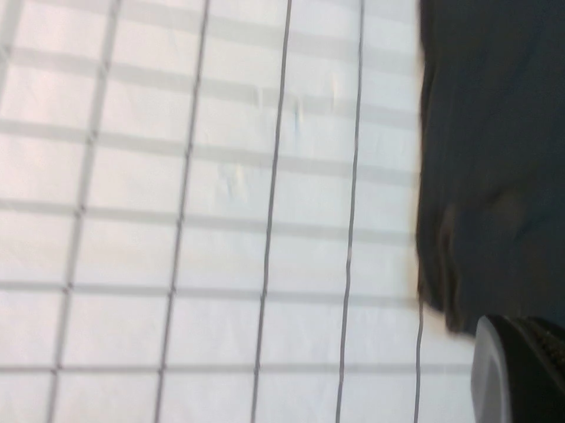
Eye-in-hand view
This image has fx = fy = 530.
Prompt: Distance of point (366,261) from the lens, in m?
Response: 0.325 metres.

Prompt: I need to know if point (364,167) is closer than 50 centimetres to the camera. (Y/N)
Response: Y.

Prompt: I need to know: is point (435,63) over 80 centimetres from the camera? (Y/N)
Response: N.

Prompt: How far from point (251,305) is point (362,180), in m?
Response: 0.105 metres.

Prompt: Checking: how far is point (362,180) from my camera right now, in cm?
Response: 33.6 centimetres.

